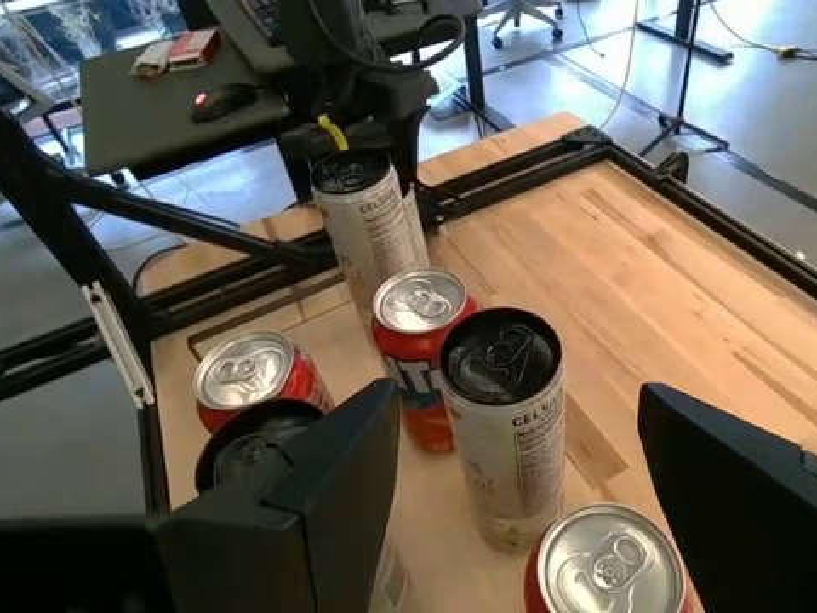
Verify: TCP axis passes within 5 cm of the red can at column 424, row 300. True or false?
False

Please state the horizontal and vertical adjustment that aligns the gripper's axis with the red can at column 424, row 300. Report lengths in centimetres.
4.4 cm to the left and 5.4 cm down

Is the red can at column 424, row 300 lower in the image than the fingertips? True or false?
False

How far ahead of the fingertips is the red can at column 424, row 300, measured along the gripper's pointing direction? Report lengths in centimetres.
20.7 cm

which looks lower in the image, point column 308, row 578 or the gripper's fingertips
Point column 308, row 578

